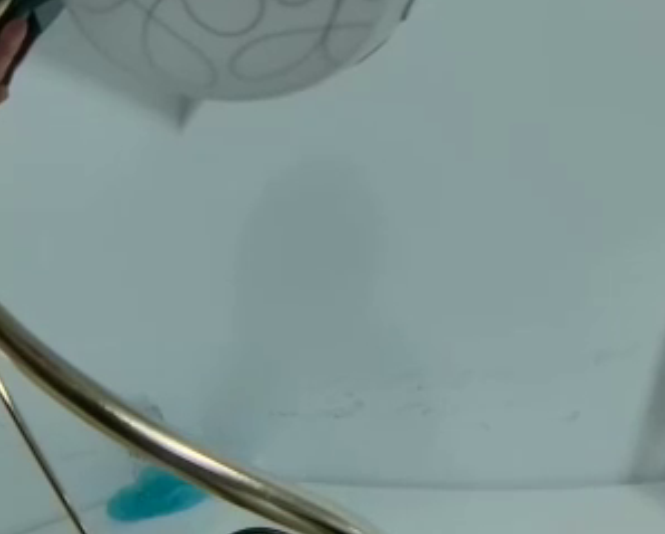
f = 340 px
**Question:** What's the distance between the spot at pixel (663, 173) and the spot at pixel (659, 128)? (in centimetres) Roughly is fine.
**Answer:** approx. 7 cm

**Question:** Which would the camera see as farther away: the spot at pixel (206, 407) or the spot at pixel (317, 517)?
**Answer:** the spot at pixel (206, 407)

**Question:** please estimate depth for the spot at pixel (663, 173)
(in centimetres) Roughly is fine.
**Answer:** approx. 34 cm

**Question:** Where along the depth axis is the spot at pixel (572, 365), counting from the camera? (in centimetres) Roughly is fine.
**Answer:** approx. 35 cm

